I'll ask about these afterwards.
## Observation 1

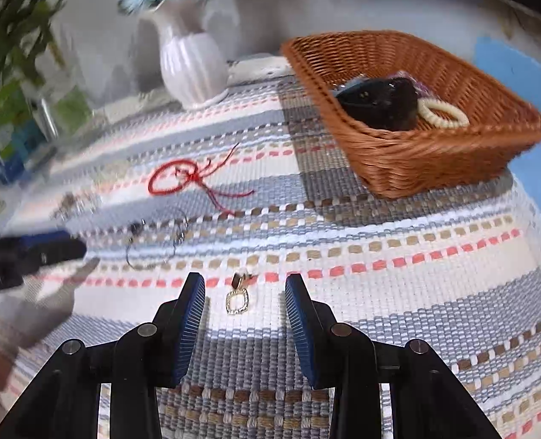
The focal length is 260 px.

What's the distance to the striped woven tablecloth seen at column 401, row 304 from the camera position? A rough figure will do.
125 mm
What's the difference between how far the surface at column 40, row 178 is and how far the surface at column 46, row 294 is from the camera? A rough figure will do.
193 mm
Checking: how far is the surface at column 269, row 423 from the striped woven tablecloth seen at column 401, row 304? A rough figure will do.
92 mm
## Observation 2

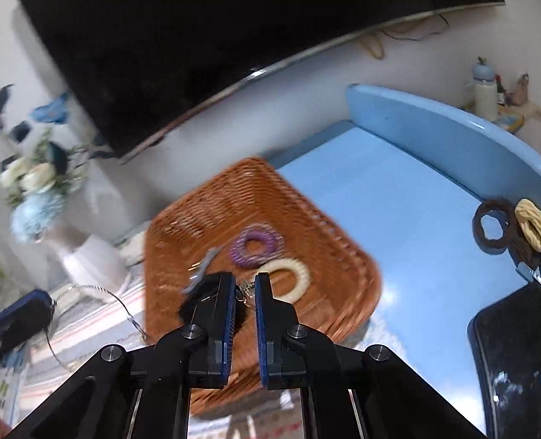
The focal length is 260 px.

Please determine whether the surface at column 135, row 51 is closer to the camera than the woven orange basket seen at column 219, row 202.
yep
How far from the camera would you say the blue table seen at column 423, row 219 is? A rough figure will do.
241 mm
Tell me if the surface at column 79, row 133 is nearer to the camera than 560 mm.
yep
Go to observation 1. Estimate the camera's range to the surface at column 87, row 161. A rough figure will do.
339 mm
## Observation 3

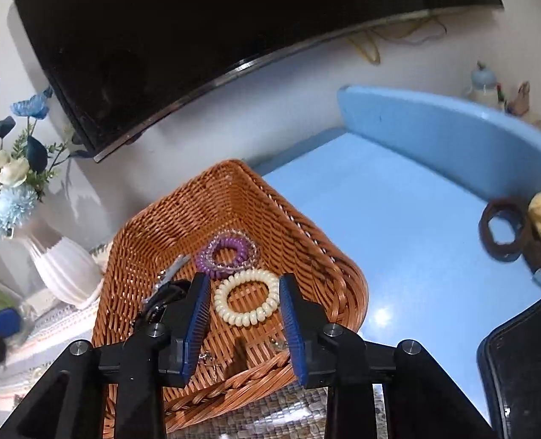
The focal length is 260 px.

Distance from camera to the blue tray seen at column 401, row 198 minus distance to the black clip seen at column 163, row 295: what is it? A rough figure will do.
38 mm
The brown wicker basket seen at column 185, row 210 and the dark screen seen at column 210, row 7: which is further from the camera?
the brown wicker basket
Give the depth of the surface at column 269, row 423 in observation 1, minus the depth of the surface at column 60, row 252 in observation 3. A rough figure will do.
-191 mm
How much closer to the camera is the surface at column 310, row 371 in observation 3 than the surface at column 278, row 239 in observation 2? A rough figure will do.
219 mm
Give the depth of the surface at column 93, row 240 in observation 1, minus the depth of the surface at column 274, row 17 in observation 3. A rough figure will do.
-46 mm
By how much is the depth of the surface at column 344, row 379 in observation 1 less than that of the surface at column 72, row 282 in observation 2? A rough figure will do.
392 mm
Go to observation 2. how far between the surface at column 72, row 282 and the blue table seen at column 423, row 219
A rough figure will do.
651 mm
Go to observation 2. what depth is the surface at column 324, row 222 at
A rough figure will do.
213 mm
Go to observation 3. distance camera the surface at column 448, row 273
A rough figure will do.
160 mm
